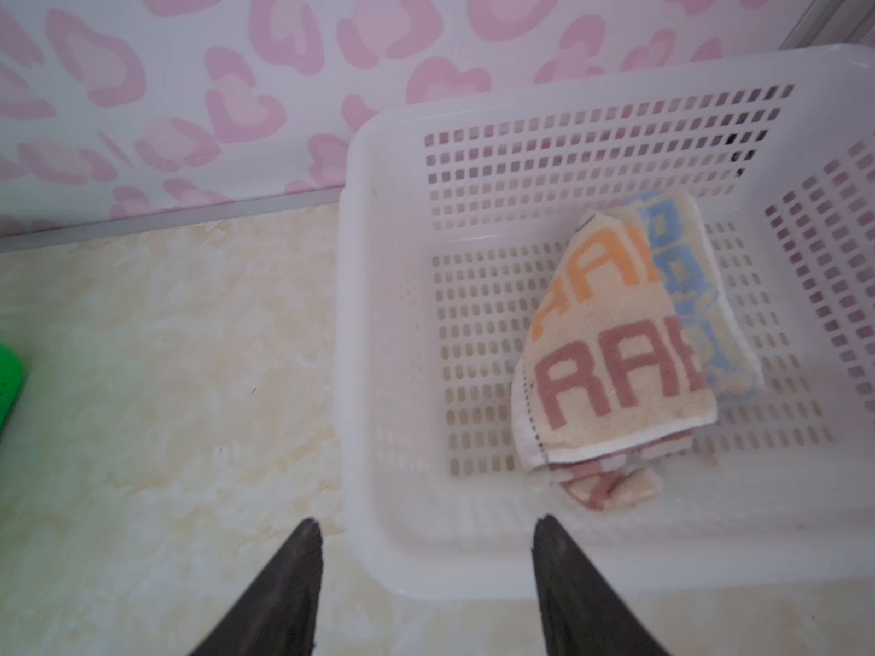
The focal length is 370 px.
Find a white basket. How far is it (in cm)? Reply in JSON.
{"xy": [804, 140], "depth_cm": 25.8}
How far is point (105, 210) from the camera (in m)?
0.392
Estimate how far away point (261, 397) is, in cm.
29.3
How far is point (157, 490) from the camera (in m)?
0.273
